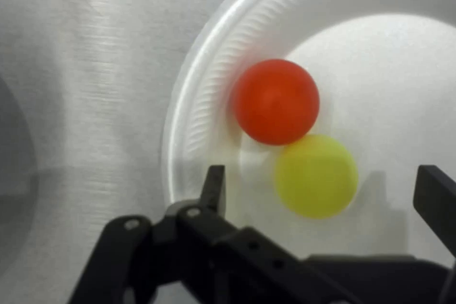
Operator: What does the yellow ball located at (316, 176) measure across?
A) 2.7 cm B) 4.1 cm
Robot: B)
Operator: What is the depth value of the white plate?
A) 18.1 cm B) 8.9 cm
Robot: A)
